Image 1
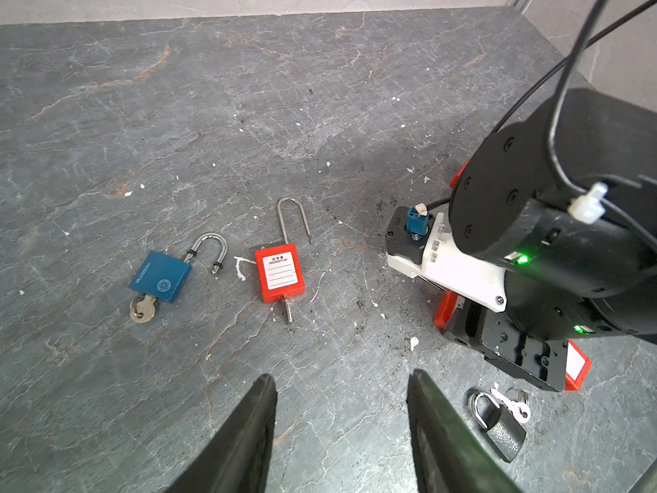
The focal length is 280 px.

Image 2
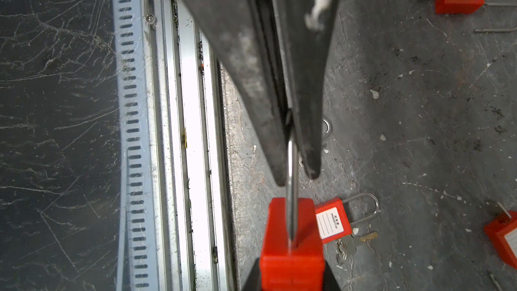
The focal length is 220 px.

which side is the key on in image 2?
right
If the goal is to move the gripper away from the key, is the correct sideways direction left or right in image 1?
left
